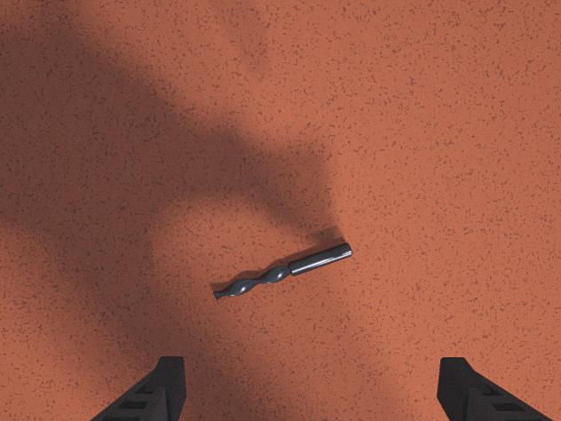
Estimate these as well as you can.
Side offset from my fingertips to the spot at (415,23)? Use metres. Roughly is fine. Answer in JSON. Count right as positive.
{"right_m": 0.06}
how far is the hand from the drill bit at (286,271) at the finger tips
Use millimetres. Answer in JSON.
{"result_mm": 68}
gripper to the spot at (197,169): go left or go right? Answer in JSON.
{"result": "left"}
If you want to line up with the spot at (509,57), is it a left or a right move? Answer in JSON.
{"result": "right"}
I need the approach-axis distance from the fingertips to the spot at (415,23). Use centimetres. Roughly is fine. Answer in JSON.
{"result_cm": 10}
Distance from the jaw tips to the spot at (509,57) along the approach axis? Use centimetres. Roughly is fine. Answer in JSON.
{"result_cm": 10}
